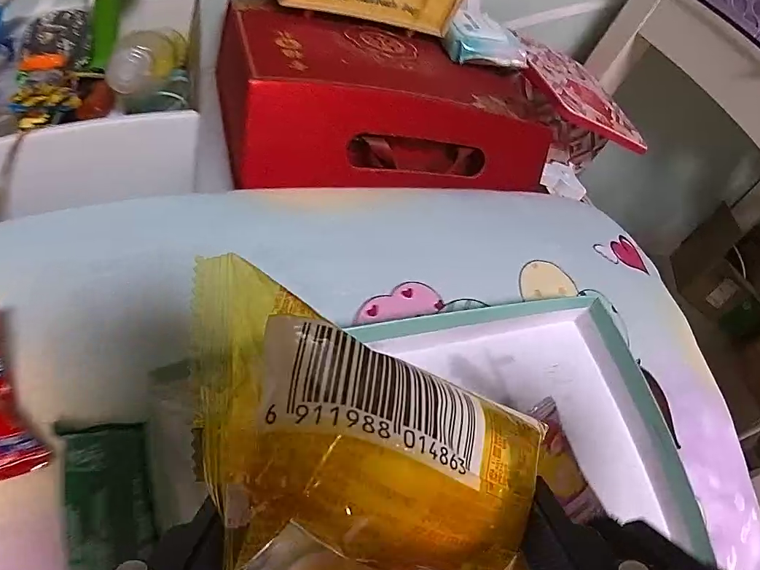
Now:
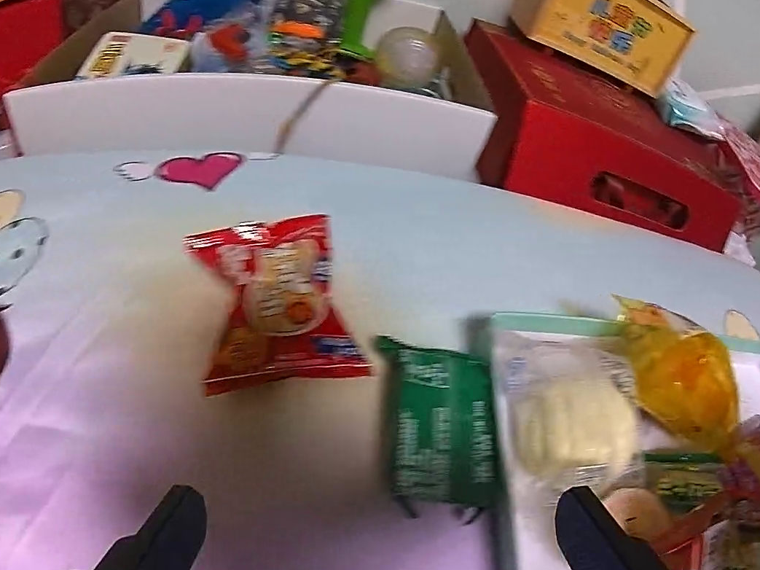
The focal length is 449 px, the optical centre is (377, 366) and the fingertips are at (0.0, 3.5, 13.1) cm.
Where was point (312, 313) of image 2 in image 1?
out of view
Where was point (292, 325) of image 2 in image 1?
out of view
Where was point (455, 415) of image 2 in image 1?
[114, 498]
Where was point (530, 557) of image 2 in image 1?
out of view
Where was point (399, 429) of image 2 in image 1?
[68, 522]
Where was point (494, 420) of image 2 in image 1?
[151, 497]
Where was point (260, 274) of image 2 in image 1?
out of view
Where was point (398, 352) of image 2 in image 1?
[65, 437]
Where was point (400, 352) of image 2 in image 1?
[66, 437]
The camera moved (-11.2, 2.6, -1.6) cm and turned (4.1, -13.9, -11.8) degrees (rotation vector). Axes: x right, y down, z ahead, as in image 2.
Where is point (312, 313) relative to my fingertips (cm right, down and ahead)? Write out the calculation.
Same point in image 1: out of view, so can't triangulate
Depth by eye ≈ 19.0 cm
Right of the camera = (x − centre x) × depth / focal length = (312 − 377) × 19.0 / 449 = -2.8 cm
Down from the camera = (y − centre y) × depth / focal length = (313 − 366) × 19.0 / 449 = -2.2 cm
Offset = (right, down, depth) − fingertips = (-2.8, -2.2, 19.0) − (0.0, 3.5, 13.1) = (-2.8, -5.7, 5.9) cm
Between the fingers? no
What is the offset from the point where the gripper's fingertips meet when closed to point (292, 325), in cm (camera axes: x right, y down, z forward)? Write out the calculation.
Same point in image 1: out of view, so can't triangulate
Depth by eye ≈ 18.9 cm
Right of the camera = (x − centre x) × depth / focal length = (292 − 377) × 18.9 / 449 = -3.6 cm
Down from the camera = (y − centre y) × depth / focal length = (325 − 366) × 18.9 / 449 = -1.7 cm
Offset = (right, down, depth) − fingertips = (-3.6, -1.7, 18.9) − (0.0, 3.5, 13.1) = (-3.6, -5.2, 5.8) cm
Between the fingers? no
